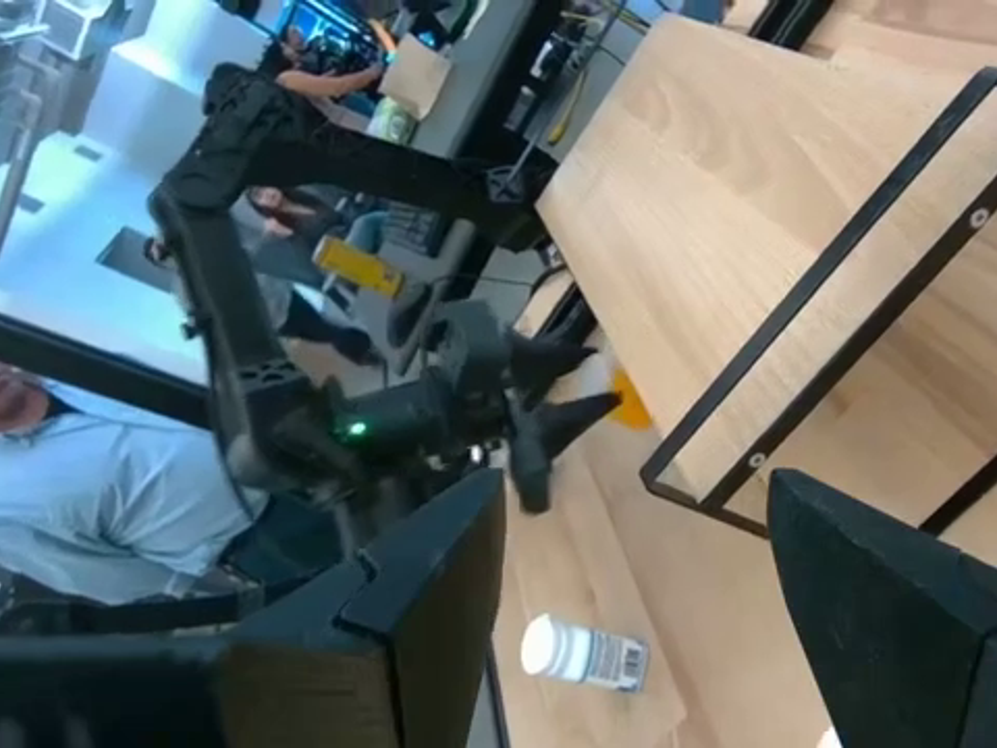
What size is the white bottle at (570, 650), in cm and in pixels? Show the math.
True span ≈ 9.2 cm
Endpoints: (524, 642), (645, 665)
Apparent span = √((645 − 524)² + (665 − 642)²) = 123 px
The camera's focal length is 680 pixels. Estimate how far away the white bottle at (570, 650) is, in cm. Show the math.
Depth = focal length × true span ÷ apparent span = 680 × 9.2 ÷ 123 = 50.9 cm
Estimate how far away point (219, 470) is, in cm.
133.5
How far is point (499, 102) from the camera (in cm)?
102.1
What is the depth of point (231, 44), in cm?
400.9
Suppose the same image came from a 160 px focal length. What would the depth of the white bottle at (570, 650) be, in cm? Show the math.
Depth = focal length × true span ÷ apparent span = 160 × 9.2 ÷ 123 = 12.0 cm
